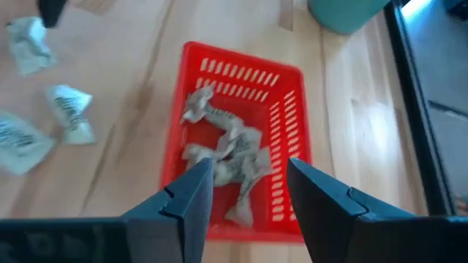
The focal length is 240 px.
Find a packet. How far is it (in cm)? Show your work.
Pixel: (69, 101)
Edge pixels: (68, 86), (72, 144)
Apparent span = √((72 − 68)² + (144 − 86)²) = 58 px
True span ≈ 5.0 cm
Distance from the camera = focal length × true span ÷ apparent span = 240 × 5.0 ÷ 58 = 20.7 cm
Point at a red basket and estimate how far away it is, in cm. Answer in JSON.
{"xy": [259, 84], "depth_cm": 23.6}
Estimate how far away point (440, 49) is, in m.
2.261
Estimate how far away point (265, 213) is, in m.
0.216
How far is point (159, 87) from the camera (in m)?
0.238
